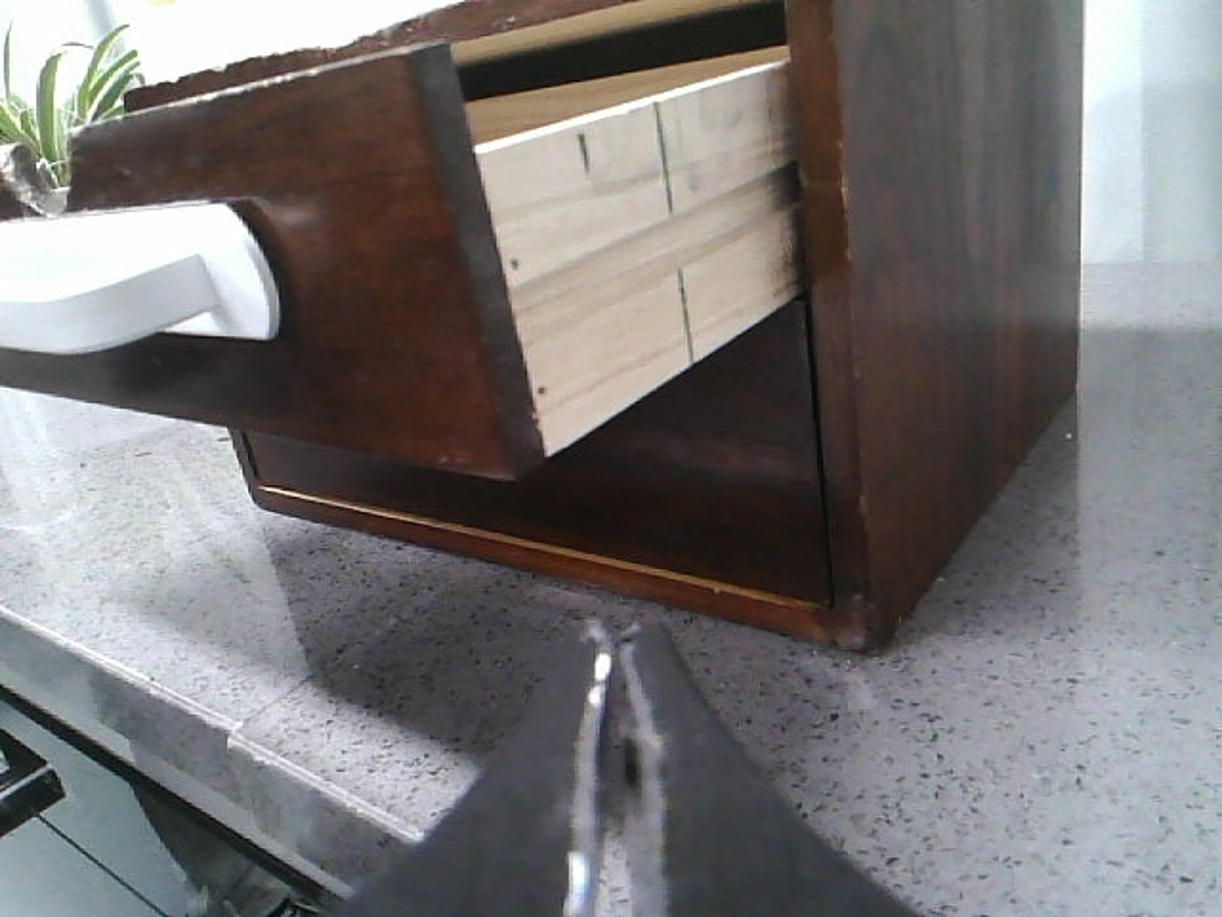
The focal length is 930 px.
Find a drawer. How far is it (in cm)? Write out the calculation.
Pixel: (503, 266)
Edges: (399, 458), (403, 51)
Span in pixels = √((403 − 399)² + (458 − 51)²) = 407 px
Physical span ≈ 8.1 cm
Distance = focal length × physical span ÷ span in pixels = 930 × 8.1 ÷ 407 = 18.5 cm
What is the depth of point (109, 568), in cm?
46.8
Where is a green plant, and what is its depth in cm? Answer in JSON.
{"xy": [41, 125], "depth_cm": 100.4}
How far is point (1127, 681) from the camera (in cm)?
26.7
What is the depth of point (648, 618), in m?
0.338
